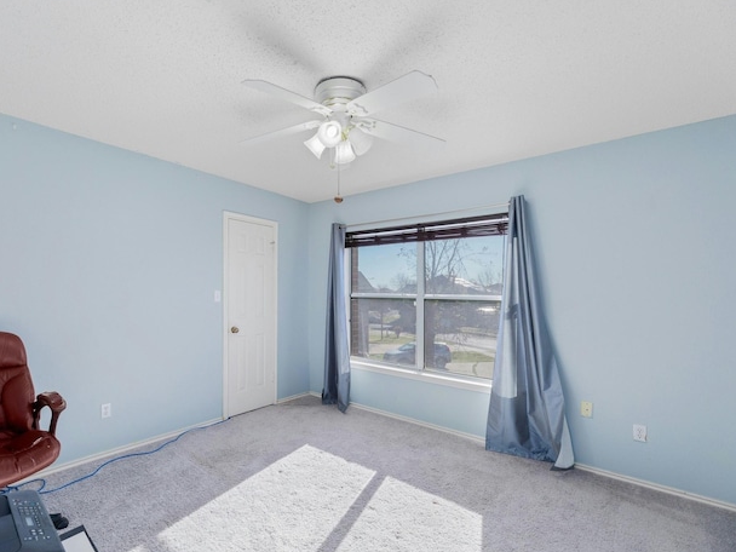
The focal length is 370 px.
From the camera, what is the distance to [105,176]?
9.25 feet

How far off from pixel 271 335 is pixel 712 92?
3.98 m

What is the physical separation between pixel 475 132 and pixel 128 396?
130 inches

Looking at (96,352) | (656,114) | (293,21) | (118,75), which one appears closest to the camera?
(293,21)

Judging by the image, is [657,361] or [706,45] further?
[657,361]

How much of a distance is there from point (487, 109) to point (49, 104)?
2.65 metres

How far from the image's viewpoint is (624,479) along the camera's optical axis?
262 centimetres

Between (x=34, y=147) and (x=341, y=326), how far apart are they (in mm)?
2907

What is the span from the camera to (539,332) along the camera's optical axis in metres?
2.90

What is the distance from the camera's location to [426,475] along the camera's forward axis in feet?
8.71

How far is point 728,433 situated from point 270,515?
2.80 m

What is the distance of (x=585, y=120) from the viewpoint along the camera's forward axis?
241 centimetres

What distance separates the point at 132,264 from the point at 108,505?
5.55 ft

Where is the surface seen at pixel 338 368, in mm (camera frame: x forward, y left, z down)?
(4081, 327, 1015)

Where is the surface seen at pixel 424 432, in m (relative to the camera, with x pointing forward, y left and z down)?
(3.42, -0.51, 1.43)

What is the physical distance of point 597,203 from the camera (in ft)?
9.09

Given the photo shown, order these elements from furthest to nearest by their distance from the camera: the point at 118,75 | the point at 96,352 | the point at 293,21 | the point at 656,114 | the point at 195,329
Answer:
the point at 195,329 > the point at 96,352 > the point at 656,114 > the point at 118,75 > the point at 293,21

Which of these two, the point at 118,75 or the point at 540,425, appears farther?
the point at 540,425

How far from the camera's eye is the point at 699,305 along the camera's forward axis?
2.41 m

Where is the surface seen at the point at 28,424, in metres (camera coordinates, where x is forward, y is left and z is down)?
(2.13, 1.97, 0.86)

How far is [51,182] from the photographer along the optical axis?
255 centimetres

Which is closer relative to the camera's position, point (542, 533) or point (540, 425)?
point (542, 533)

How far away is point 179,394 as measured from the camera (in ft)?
10.8
